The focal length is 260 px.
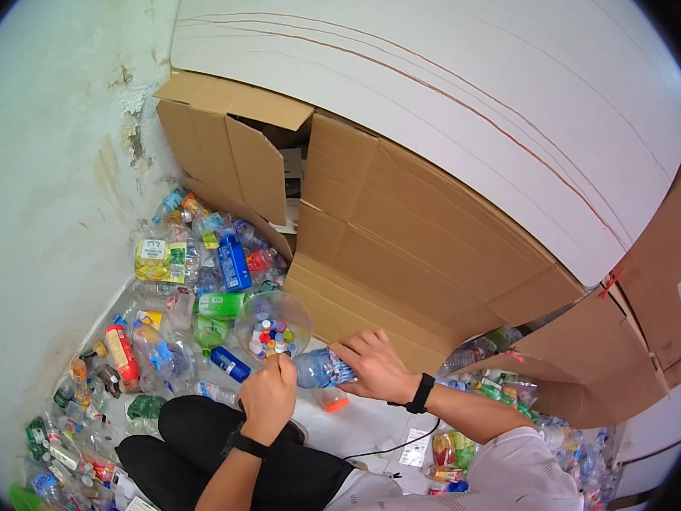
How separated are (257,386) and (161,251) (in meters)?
0.64

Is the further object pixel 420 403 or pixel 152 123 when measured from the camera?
pixel 152 123

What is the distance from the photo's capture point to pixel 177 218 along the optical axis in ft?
2.54

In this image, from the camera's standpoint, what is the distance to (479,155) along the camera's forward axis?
36.4cm

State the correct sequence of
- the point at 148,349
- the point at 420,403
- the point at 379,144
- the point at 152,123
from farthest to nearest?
1. the point at 148,349
2. the point at 152,123
3. the point at 379,144
4. the point at 420,403

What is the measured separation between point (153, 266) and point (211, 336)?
30.3cm

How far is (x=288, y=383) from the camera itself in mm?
336

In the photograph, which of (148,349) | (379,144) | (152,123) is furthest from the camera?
(148,349)

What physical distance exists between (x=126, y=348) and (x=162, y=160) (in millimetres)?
643

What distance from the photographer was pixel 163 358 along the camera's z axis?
1.997ft

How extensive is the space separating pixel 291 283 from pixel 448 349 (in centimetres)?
62.5

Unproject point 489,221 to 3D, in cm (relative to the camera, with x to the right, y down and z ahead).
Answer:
(28.1, -6.4, 43.5)

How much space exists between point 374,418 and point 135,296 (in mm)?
1039

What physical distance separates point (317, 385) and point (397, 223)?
1.225ft

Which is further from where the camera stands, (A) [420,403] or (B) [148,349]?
(B) [148,349]

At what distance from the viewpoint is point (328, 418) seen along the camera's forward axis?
0.79 m

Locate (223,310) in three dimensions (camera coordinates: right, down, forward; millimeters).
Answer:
(-369, 172, 760)

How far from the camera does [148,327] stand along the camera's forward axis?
0.67m

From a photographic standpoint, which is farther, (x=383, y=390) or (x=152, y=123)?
(x=152, y=123)

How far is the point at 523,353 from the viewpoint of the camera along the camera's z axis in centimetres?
62.3

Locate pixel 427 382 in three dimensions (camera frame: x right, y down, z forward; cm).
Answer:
(13.8, 19.6, 36.0)

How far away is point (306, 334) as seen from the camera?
2.501ft

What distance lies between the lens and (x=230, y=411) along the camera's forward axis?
48.3 cm
